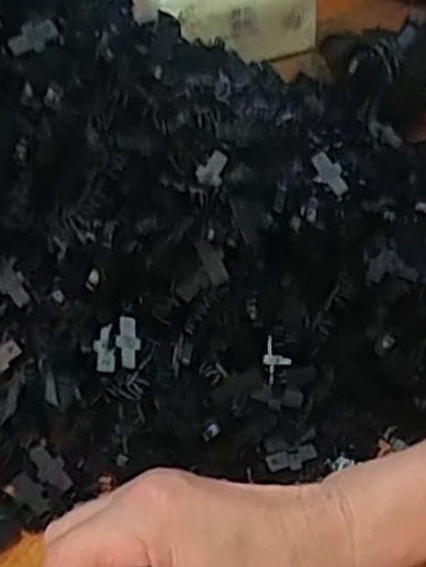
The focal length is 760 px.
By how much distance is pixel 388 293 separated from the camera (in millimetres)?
390

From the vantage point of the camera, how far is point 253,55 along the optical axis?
0.661 meters

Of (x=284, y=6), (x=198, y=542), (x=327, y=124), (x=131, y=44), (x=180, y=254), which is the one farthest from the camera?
(x=284, y=6)

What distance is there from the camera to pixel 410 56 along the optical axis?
0.555m

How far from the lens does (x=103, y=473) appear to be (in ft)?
1.254

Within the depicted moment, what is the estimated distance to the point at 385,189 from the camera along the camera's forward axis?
18.11 inches

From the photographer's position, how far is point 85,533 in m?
0.280

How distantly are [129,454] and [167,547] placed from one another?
116mm

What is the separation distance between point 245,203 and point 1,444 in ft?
0.589

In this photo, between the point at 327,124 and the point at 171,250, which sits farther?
the point at 327,124

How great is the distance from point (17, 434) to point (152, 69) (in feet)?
0.665

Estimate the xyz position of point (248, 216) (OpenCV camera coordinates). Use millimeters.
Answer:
(17, -32, 373)

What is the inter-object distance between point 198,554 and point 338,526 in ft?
0.180

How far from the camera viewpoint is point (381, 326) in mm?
384

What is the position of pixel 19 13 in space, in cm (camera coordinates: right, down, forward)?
(-10.5, -14.6, 44.1)

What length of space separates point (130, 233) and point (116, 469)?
0.394 feet

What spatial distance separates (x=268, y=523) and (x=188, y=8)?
466 millimetres

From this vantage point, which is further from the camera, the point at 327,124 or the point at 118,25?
the point at 327,124

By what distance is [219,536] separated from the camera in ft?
0.888

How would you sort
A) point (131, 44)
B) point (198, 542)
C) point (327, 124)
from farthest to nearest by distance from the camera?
point (327, 124) > point (131, 44) > point (198, 542)

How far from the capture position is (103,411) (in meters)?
0.394

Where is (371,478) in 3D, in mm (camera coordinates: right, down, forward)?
(64, 78, 294)

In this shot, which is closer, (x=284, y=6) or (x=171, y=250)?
(x=171, y=250)
